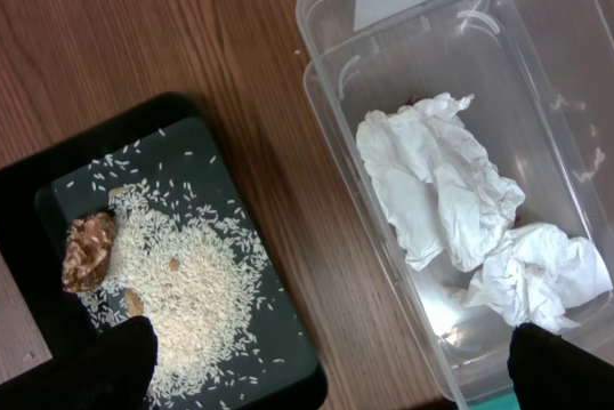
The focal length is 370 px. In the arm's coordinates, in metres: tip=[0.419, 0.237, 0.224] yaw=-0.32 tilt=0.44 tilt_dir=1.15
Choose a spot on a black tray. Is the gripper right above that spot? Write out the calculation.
Black tray: pixel (30, 205)
Where the gripper would land: (321, 239)
Offset right in the picture ≈ -0.249 m
Offset up in the picture ≈ 0.028 m
Picture right, in the arm's axes = (cos(yaw), sin(yaw)) = (cos(-0.32), sin(-0.32)) = (0.949, -0.315)
Picture up, in the arm's axes = (-sin(yaw), cos(yaw)) = (0.315, 0.949)
Move = offset right · picture right + offset up · picture up = -0.249 · (0.949, -0.315) + 0.028 · (0.315, 0.949) = (-0.227, 0.105) m
Target = tip + move = (0.419, 0.237) + (-0.227, 0.105) = (0.192, 0.342) m
Distance to move = √((-0.227)² + 0.105²) = 0.250 m
Lined up (within 0.02 m)? 0.250 ≥ 0.02, so no
